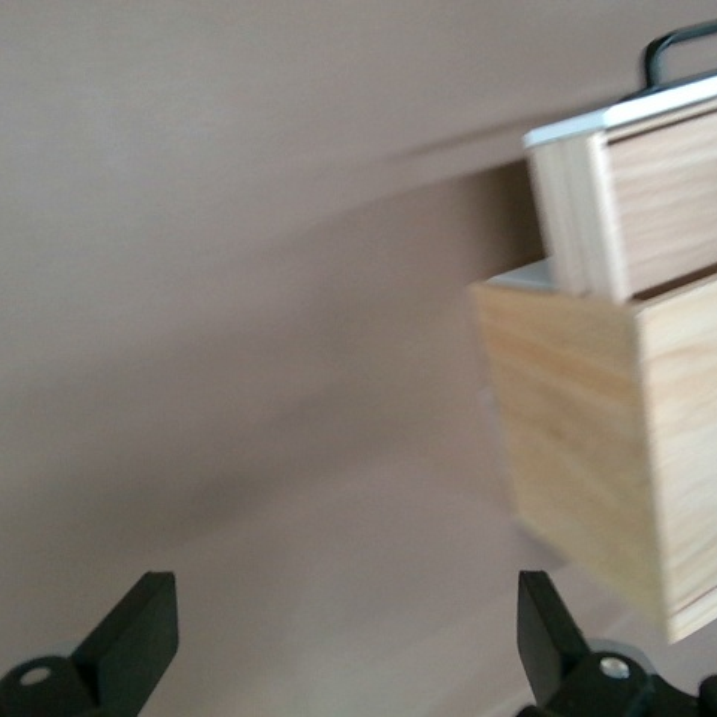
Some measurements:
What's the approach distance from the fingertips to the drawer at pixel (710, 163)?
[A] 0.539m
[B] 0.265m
B

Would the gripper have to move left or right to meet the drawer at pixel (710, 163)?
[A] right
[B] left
A

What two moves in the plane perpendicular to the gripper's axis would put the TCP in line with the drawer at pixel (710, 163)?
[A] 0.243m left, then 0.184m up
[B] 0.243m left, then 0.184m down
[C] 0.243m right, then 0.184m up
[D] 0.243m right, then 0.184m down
C

